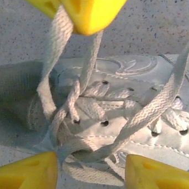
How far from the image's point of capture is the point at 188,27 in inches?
7.72

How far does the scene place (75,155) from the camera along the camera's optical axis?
10.9cm

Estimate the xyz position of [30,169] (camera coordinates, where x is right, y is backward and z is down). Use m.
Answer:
(-0.022, -0.076, 0.026)

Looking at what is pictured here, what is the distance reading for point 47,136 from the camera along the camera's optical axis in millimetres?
127

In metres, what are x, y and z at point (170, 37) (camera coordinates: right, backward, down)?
(0.071, -0.203, -0.054)

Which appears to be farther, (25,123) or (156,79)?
(25,123)

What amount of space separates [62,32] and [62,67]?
6.0 cm

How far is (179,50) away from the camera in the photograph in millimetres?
195

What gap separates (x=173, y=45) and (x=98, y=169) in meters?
0.135

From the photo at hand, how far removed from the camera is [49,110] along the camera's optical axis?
10.7 cm

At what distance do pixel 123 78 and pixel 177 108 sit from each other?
0.033 m

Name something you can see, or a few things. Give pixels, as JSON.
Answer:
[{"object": "free strand", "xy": [177, 76]}]

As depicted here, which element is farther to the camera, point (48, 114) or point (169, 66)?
point (169, 66)

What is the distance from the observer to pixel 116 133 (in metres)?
0.112

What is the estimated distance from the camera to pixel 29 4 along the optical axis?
33.7 cm

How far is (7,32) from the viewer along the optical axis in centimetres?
34.9

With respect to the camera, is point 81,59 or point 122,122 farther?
point 81,59

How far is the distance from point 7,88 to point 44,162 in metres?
0.112
